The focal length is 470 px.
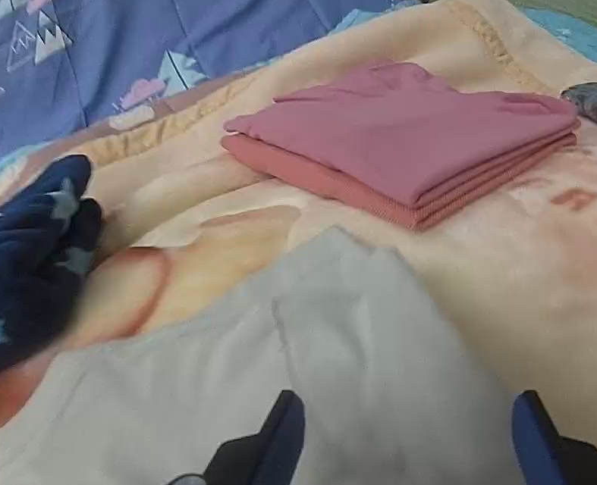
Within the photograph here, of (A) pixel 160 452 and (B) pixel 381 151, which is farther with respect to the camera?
(B) pixel 381 151

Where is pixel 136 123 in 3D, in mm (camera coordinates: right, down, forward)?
(-225, -161, 595)

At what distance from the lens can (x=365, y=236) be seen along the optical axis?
0.894 feet

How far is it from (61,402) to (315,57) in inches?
18.14

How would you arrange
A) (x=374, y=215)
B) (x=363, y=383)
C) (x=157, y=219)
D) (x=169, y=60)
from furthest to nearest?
1. (x=169, y=60)
2. (x=157, y=219)
3. (x=374, y=215)
4. (x=363, y=383)

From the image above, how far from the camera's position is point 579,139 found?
0.333 metres

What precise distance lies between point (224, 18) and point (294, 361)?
85.3 cm

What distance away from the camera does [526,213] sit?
250mm

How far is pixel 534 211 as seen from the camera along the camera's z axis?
0.820 ft

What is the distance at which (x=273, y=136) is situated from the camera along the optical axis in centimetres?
38.9

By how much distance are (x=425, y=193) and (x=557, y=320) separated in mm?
103

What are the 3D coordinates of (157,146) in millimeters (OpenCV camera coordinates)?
(-169, -112, 525)

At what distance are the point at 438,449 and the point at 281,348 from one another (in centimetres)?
8.9

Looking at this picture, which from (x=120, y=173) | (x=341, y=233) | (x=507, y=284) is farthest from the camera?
(x=120, y=173)

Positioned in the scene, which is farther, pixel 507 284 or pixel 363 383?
pixel 507 284

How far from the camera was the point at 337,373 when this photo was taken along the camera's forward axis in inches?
7.76

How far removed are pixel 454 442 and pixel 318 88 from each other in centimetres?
42.1

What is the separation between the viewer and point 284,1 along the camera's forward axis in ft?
2.929

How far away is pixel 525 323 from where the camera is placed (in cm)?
19.6

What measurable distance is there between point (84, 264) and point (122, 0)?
724 mm

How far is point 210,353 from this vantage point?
0.738 ft

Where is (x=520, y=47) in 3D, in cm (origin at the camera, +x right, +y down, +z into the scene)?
(29.3, -28.2, 55.7)
